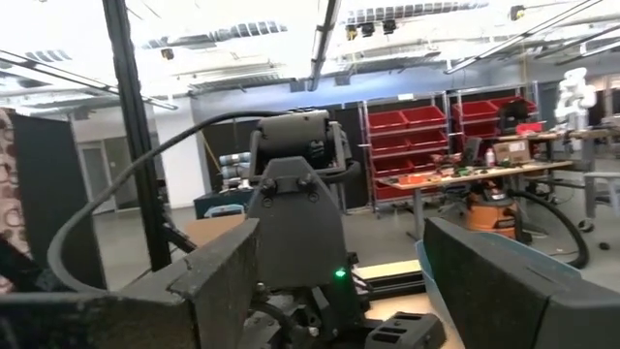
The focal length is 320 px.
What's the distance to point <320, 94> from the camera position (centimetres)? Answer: 504.8 cm
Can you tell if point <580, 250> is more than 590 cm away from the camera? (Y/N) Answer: N
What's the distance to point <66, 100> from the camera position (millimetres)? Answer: 4538 mm
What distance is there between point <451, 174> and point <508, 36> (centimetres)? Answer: 305.3 cm
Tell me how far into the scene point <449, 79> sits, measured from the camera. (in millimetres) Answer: 5023 mm
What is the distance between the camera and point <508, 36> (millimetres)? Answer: 4691 mm
